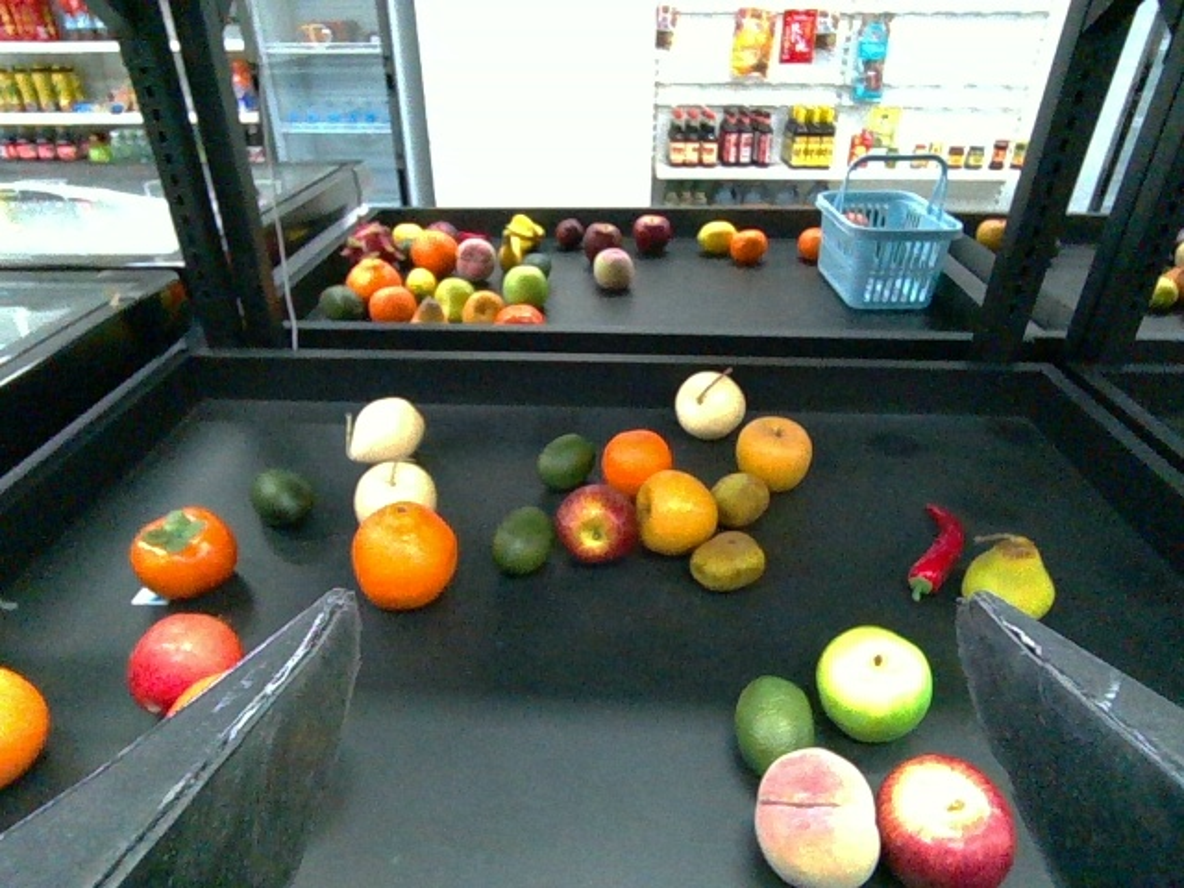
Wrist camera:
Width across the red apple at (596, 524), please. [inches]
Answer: 3.1 inches
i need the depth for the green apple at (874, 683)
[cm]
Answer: 54.0 centimeters
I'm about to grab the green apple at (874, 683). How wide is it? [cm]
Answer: 8.4 centimeters
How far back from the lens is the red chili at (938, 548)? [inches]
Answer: 28.8 inches
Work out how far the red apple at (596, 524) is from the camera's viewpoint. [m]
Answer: 0.714 meters
